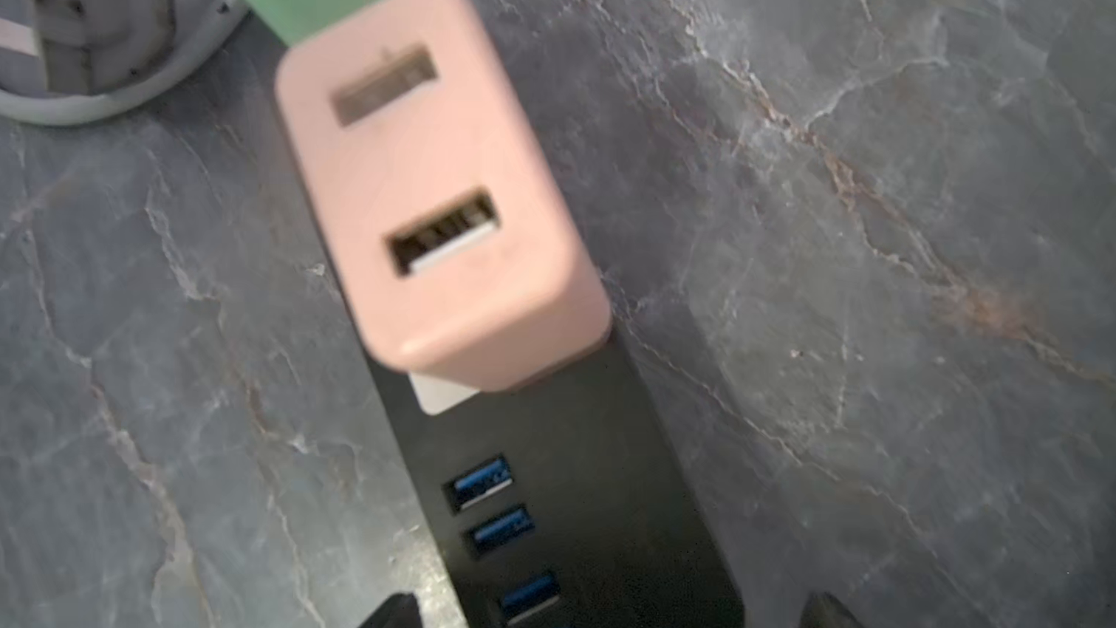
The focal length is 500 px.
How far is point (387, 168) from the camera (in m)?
0.055
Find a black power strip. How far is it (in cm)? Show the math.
Location: (597, 593)
Edge pixels: (443, 560), (678, 467)
Apparent size = √((678 − 443)² + (560 − 467)²) = 253 px
True size ≈ 4.8 cm
Distance from the camera = focal length × true size / apparent size = 500 × 4.8 / 253 = 9.5 cm
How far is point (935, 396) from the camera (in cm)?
12.0
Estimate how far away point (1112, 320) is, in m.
0.118
